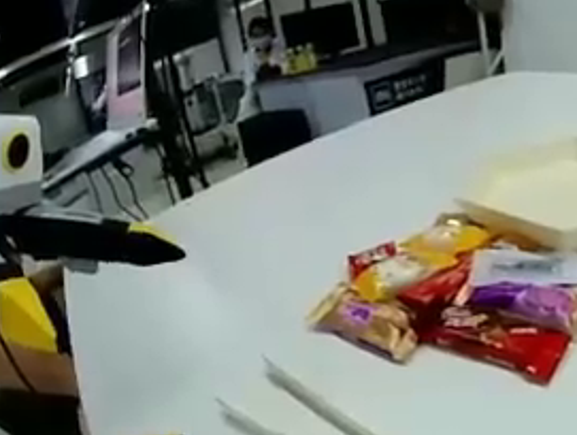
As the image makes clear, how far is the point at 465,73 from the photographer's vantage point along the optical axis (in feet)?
8.16

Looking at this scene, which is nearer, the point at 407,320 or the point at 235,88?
the point at 407,320

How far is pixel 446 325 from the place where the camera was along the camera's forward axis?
260mm

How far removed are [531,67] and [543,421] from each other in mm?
2733

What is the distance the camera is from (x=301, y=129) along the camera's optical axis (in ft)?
9.22

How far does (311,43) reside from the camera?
2.88 m

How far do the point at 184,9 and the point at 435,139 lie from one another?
255.1 centimetres

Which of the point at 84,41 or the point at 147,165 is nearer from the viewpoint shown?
the point at 147,165

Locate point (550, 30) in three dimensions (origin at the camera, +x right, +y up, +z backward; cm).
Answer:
(142.9, 113.6, -213.7)

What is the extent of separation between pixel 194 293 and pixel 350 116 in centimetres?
215.1

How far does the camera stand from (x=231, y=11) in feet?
18.10

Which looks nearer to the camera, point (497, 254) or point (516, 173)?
point (497, 254)

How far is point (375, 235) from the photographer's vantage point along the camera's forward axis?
42.9 centimetres

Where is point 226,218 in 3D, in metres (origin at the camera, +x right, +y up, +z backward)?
(-0.085, -0.001, -0.615)

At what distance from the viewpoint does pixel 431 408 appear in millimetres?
221

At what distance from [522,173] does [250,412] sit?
36.9 cm

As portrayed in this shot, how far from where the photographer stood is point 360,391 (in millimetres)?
253

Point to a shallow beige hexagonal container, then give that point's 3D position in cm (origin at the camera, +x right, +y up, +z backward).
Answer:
(569, 188), at (27.5, 3.3, -38.4)
